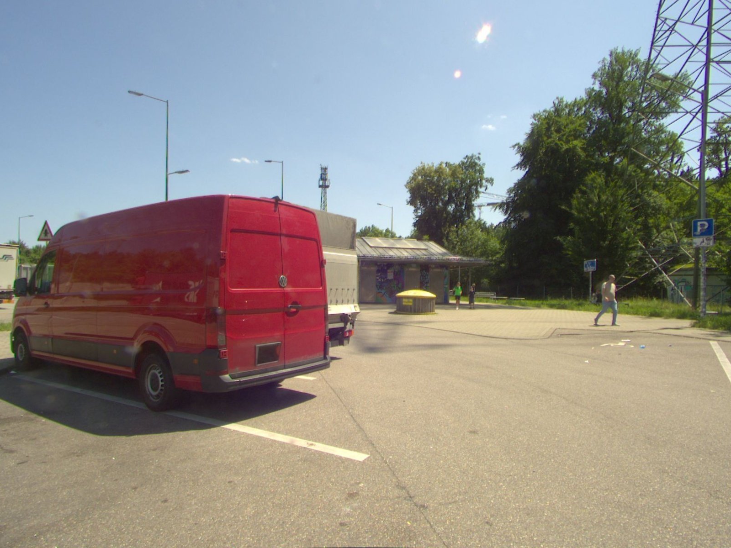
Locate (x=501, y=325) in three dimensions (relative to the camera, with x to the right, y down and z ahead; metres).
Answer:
(5.08, 1.85, 16.83)

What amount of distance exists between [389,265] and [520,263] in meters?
33.6

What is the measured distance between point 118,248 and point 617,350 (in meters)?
10.6

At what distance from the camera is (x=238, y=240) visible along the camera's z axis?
199 inches

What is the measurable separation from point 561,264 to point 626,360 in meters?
43.2

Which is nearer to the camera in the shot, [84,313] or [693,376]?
[84,313]

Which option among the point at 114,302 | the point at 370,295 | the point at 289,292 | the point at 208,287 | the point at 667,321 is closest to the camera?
the point at 208,287

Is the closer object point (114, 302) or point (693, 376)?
point (114, 302)

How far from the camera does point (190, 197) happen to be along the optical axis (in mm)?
5245

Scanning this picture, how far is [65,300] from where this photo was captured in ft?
22.6

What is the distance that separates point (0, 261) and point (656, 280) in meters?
57.2

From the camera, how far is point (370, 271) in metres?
29.3

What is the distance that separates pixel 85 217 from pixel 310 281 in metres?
3.76

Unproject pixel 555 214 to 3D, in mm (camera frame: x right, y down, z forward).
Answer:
(21499, -6437, 51415)

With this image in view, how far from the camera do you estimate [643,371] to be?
26.1 feet

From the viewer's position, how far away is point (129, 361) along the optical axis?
5.68m

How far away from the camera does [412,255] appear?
95.5 feet

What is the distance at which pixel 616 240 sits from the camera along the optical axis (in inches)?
1232

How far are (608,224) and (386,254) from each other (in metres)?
15.7

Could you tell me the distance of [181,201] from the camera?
212 inches

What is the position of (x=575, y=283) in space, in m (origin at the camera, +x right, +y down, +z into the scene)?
(22.51, 0.98, 48.58)

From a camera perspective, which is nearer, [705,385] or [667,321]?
[705,385]

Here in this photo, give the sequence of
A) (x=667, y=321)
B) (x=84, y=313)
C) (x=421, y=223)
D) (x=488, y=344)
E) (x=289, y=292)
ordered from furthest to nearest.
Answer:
(x=421, y=223) → (x=667, y=321) → (x=488, y=344) → (x=84, y=313) → (x=289, y=292)
